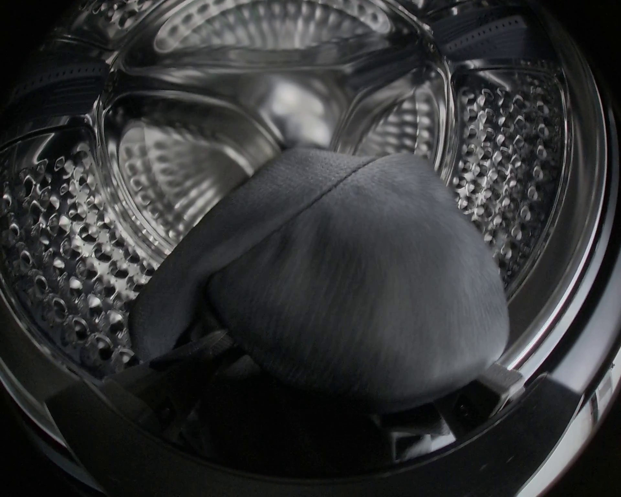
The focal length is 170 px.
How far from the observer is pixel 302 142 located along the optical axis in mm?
143

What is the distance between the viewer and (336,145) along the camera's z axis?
0.490ft

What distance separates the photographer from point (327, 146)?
0.485 feet

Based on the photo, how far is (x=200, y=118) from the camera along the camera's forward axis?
120 mm
